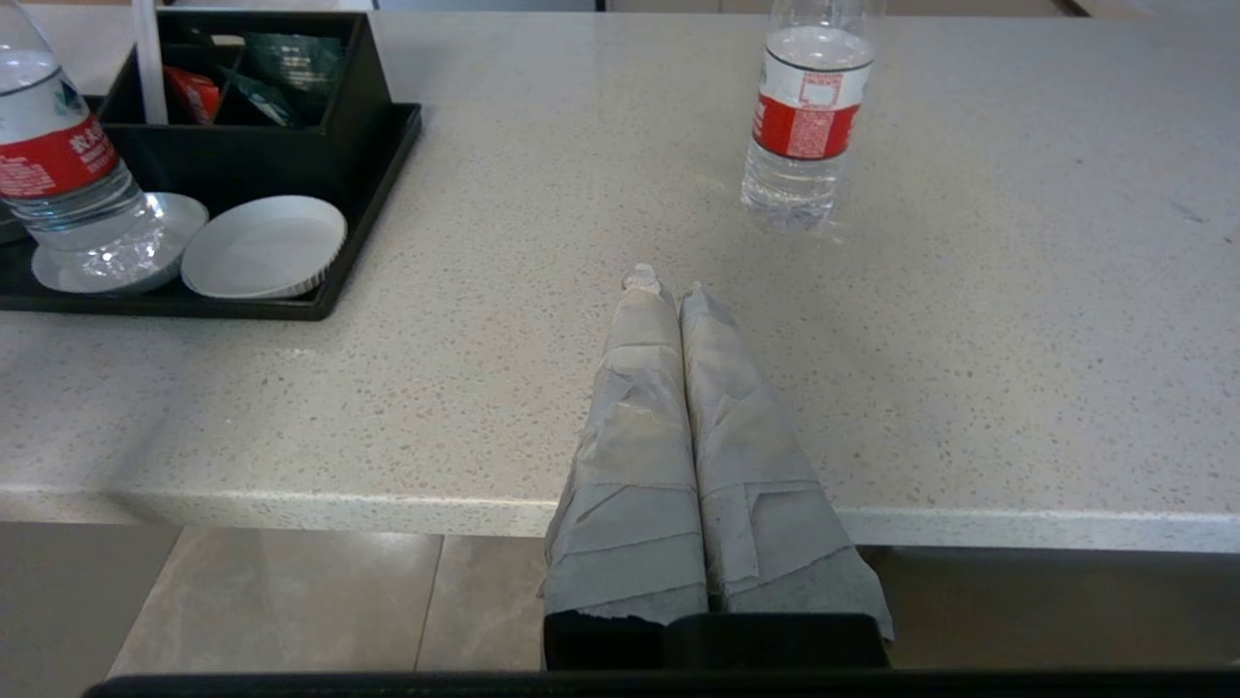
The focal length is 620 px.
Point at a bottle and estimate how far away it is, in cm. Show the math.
Pixel: (820, 49)
Endpoints: (758, 104), (854, 120)
Span in pixels = √((854 - 758)² + (120 - 104)²) = 97 px
Real span ≈ 6.2 cm
Depth = focal length · real span / span in pixels = 620 · 6.2 / 97 = 39.6 cm
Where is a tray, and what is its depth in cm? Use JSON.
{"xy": [170, 301], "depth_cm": 38.8}
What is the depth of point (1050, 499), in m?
0.312
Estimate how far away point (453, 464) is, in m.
0.325
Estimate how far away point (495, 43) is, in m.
0.628
